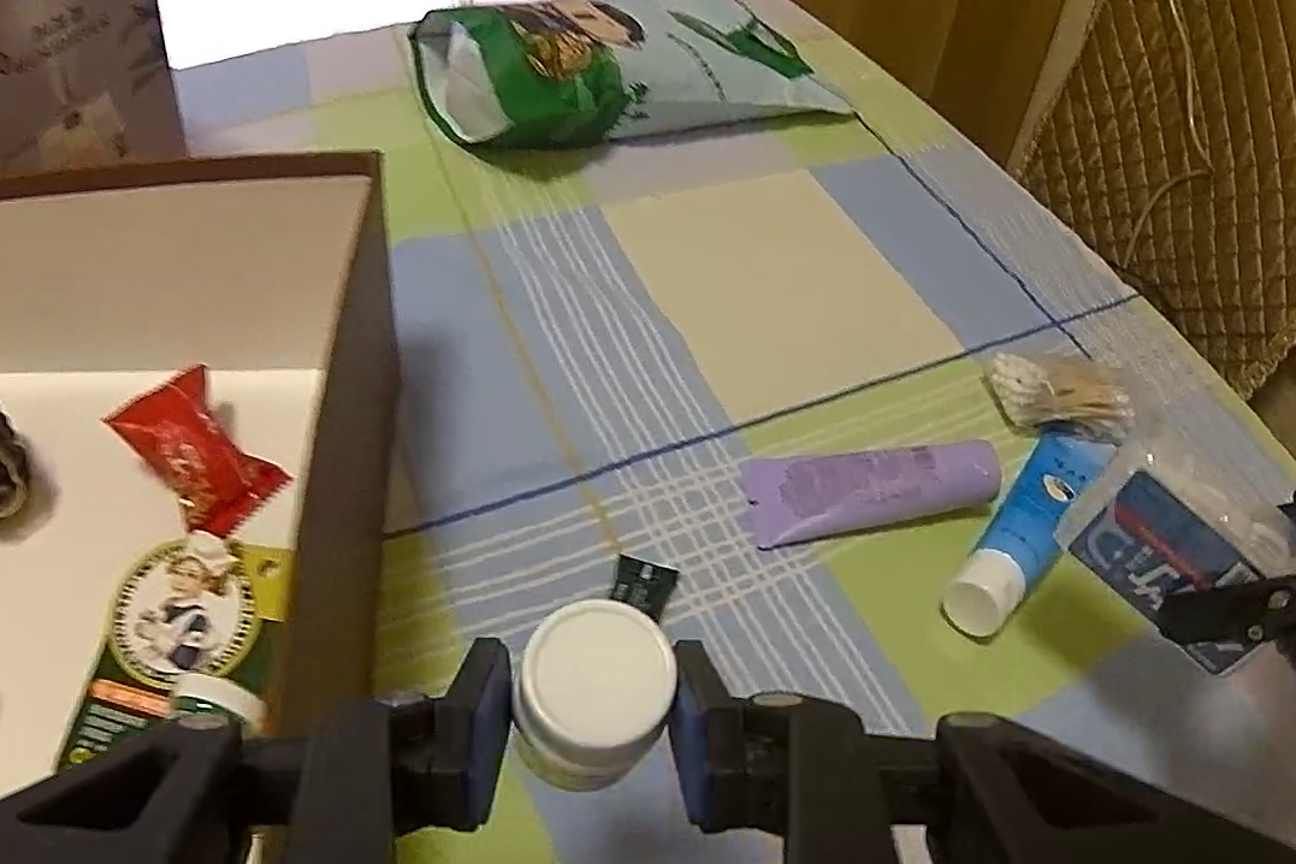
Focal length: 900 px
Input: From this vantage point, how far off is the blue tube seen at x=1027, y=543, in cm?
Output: 33.2 centimeters.
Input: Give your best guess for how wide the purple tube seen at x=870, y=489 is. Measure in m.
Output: 0.034 meters.
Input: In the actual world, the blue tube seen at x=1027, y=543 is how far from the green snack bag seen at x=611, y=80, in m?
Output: 0.345 meters.
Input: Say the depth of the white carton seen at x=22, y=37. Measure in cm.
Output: 32.0 centimeters.
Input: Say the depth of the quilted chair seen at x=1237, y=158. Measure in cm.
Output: 70.8 centimeters.
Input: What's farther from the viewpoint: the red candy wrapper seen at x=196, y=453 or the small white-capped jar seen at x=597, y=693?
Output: The red candy wrapper.
